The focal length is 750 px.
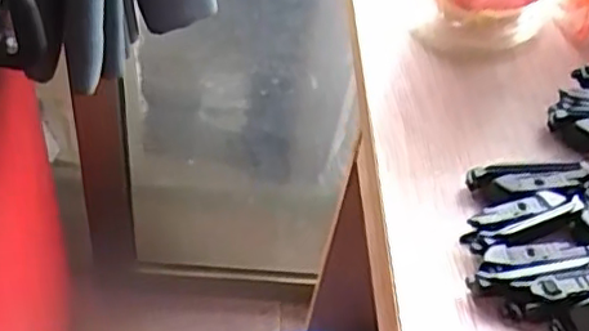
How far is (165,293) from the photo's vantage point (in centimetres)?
131.3

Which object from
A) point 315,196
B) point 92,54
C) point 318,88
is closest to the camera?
point 92,54

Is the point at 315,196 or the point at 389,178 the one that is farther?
the point at 315,196

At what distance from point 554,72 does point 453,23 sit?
0.081 meters

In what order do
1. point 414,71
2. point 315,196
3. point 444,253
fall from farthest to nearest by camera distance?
point 315,196 → point 414,71 → point 444,253

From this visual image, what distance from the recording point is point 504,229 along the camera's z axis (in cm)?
46.1

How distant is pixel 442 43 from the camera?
1.947 feet

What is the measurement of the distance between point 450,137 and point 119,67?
1.088 ft

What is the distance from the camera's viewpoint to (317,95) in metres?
1.055

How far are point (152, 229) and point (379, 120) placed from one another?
1.009 meters

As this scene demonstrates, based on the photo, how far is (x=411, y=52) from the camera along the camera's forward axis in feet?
1.938

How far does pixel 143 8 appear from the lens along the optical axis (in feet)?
2.582

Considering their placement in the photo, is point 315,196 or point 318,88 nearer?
point 318,88

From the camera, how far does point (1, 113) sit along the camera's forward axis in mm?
798

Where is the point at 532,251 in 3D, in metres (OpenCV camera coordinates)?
(0.135, 0.050, 0.452)

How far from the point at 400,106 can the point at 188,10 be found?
11.05 inches

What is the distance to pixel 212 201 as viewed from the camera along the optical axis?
4.673ft

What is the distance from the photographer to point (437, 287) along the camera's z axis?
17.48 inches

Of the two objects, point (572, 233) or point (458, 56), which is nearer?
point (572, 233)

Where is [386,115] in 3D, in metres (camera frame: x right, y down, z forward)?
(0.061, -0.034, 0.523)

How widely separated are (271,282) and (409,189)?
2.773 feet

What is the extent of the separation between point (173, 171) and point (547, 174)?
38.01 inches

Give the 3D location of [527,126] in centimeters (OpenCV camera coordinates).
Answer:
(15.9, -2.6, 54.7)
